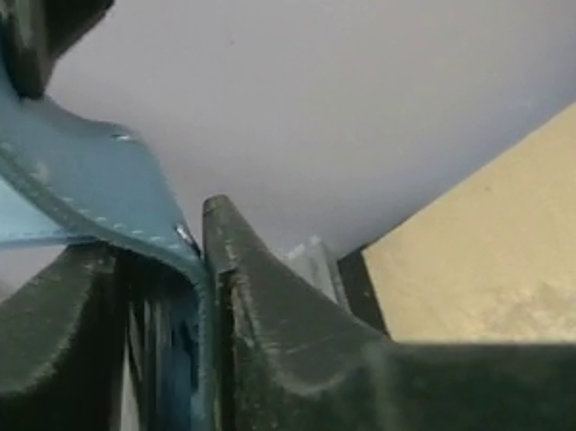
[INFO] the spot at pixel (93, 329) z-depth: 8.2 cm.
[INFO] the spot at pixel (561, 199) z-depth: 61.5 cm.
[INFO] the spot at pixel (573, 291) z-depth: 55.8 cm.
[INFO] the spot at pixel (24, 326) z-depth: 8.2 cm.
